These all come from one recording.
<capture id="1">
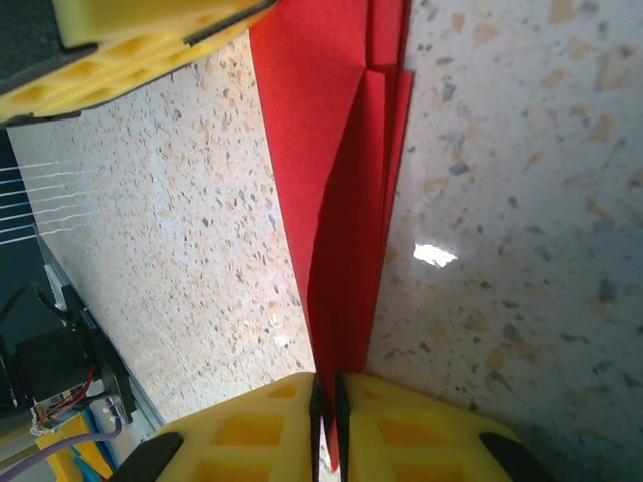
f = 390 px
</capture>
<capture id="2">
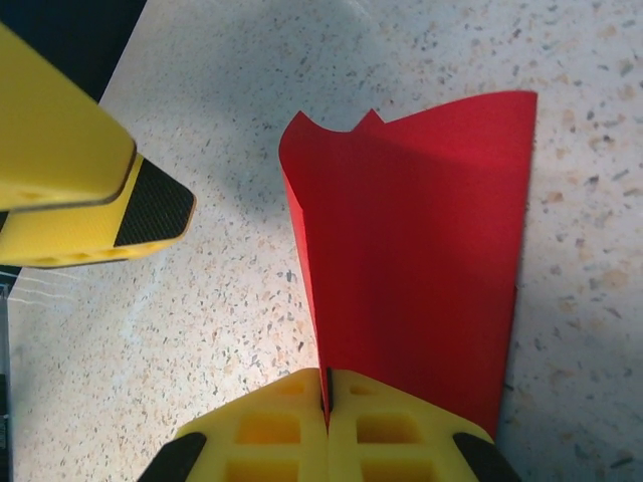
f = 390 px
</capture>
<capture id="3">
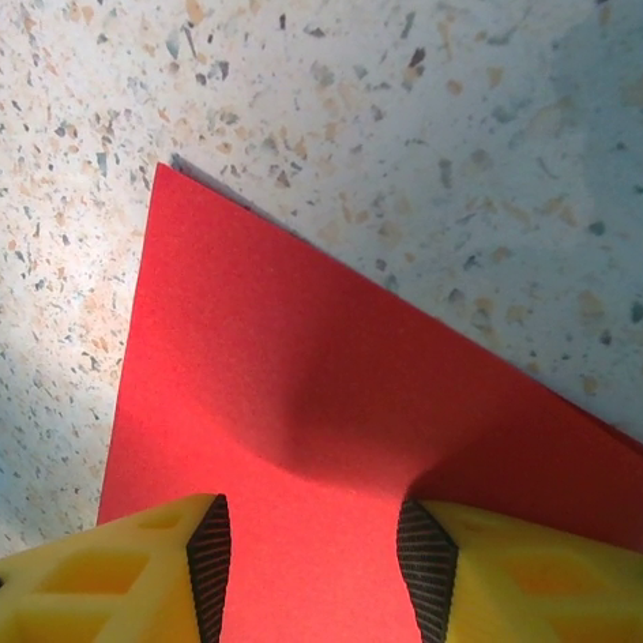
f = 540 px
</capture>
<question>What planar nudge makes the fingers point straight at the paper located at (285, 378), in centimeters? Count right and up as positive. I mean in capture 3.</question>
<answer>(-0.6, +2.2)</answer>
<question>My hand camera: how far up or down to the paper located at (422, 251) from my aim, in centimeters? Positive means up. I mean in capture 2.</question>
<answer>+1.8</answer>
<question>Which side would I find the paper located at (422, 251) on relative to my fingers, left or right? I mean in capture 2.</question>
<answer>right</answer>
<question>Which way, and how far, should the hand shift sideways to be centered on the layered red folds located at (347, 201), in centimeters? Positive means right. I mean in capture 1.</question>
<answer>+0.3</answer>
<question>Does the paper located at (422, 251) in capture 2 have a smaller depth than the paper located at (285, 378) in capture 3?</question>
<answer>No.</answer>
